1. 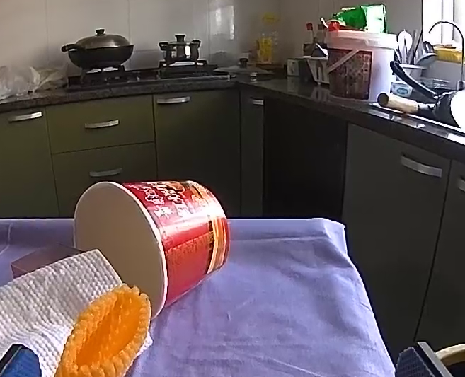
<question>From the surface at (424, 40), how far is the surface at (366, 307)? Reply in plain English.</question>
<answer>Between the surface at (424, 40) and the surface at (366, 307), the distance is 4.9 feet.</answer>
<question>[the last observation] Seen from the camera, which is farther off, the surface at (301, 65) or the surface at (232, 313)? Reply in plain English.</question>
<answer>Between the surface at (301, 65) and the surface at (232, 313), the object deeper in the scene is the surface at (301, 65).</answer>
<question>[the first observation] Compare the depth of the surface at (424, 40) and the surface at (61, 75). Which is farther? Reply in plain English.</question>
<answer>Comparing the surface at (61, 75) and the surface at (424, 40), the more distant object is the surface at (61, 75).</answer>
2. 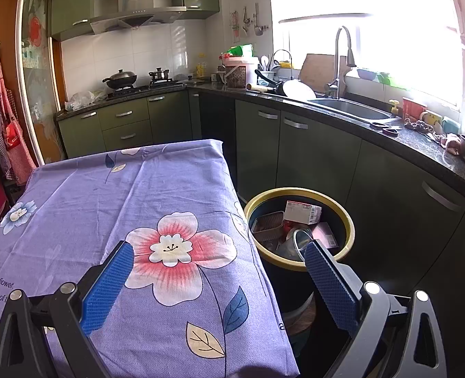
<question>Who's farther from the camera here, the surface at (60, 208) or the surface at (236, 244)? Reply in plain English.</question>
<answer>Depth comparison of the surface at (60, 208) and the surface at (236, 244): the farther is the surface at (60, 208).</answer>
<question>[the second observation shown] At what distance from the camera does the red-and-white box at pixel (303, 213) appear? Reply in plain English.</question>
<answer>The camera is separated from the red-and-white box at pixel (303, 213) by 1.3 feet.</answer>
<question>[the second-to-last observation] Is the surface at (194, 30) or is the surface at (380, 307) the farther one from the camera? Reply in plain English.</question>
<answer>Of the surface at (194, 30) and the surface at (380, 307), the one with the larger depth is the surface at (194, 30).</answer>
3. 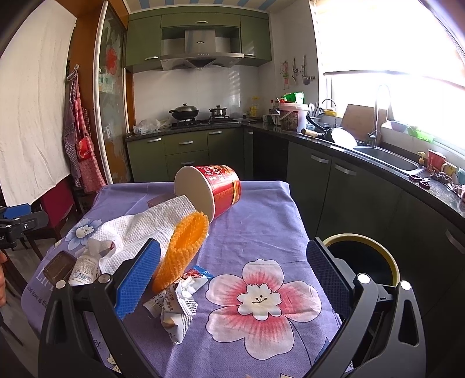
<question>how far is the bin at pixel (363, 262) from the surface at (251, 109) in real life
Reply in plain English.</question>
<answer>The surface at (251, 109) and the bin at pixel (363, 262) are 7.4 feet apart.</answer>
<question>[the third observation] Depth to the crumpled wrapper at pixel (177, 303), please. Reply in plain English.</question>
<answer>Relative to the camera, the crumpled wrapper at pixel (177, 303) sits at a depth of 0.5 feet.</answer>
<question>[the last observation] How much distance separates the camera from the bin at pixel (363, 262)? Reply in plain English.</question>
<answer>The bin at pixel (363, 262) lies at roughly 1.2 feet from the camera.</answer>
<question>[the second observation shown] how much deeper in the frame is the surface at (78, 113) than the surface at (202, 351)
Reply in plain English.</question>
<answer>The surface at (78, 113) sits deeper in the scene than the surface at (202, 351), by 4.1 feet.</answer>
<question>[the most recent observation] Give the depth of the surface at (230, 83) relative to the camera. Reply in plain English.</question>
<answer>The camera sees the surface at (230, 83) at a depth of 6.9 feet.</answer>
